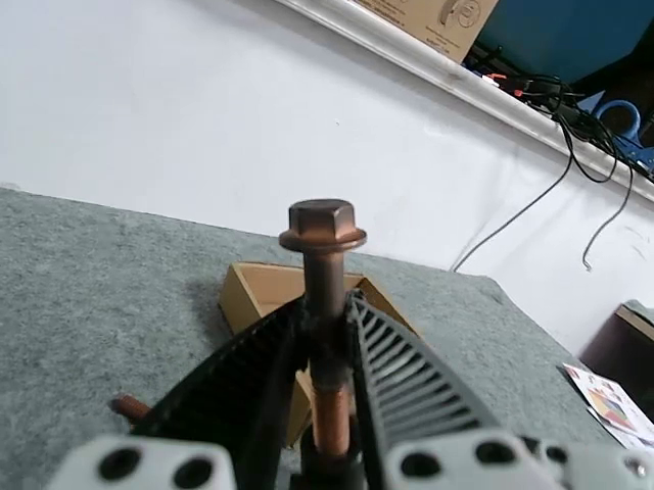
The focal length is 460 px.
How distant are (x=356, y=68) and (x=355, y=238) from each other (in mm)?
422

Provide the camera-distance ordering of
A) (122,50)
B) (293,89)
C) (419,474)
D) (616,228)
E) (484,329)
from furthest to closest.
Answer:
1. (616,228)
2. (484,329)
3. (293,89)
4. (122,50)
5. (419,474)

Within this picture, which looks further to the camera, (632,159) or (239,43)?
(632,159)

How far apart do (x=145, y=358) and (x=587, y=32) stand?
74.6 centimetres

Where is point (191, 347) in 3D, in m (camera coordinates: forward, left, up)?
(0.333, 0.097, -0.072)

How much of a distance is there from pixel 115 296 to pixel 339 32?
0.32 m

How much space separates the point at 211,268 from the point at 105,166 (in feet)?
0.45

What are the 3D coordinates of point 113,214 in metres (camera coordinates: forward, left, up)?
(0.445, 0.205, 0.032)

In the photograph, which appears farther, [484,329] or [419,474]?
[484,329]

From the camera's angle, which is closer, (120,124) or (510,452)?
(510,452)

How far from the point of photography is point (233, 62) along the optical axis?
17.15 inches

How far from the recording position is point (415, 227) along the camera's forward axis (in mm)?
666

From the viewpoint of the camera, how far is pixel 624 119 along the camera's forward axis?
29.61 inches

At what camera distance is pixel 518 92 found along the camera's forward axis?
2.108 ft

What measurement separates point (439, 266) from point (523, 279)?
0.21 meters

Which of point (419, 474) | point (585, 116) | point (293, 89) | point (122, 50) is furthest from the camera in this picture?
point (585, 116)

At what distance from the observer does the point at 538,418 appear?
0.47 m

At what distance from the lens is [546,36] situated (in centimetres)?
66.4

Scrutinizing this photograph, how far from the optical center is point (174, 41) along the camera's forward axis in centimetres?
40.4

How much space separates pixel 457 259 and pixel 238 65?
468 millimetres

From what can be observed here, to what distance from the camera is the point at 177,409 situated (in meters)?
0.09

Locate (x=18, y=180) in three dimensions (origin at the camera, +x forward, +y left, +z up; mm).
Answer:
(409, 273, 60)

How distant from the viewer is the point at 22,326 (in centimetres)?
28.5
